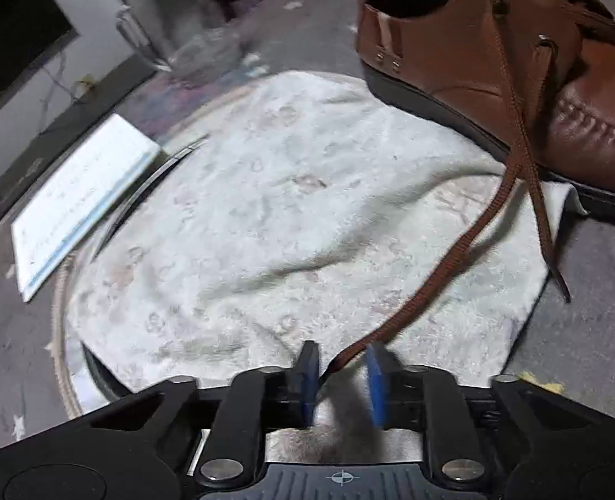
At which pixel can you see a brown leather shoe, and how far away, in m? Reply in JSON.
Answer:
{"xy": [510, 73], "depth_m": 0.148}

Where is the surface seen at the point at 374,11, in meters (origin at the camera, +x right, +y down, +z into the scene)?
(0.034, -0.128, 0.193)

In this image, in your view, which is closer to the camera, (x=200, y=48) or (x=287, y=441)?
(x=287, y=441)

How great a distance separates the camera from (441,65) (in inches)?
6.97

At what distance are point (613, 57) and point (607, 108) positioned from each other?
0.032m

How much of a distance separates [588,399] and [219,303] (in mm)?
178

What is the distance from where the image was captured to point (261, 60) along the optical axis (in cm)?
36.5

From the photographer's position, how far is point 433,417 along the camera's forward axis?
7.7cm

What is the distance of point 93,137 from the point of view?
16.52 inches

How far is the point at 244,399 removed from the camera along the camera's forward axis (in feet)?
0.290

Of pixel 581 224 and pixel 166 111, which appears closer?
pixel 581 224

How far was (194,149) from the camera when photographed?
314 mm

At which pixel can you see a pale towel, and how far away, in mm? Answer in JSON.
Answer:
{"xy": [290, 221], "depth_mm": 225}

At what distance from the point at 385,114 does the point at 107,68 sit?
216.2 centimetres

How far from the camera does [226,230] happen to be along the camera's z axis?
24.2 centimetres

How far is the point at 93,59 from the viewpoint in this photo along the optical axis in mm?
1794

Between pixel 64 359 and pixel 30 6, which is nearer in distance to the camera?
pixel 64 359

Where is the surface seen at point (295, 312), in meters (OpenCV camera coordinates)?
(-0.006, 0.029, 0.192)

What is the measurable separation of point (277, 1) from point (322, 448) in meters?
0.511
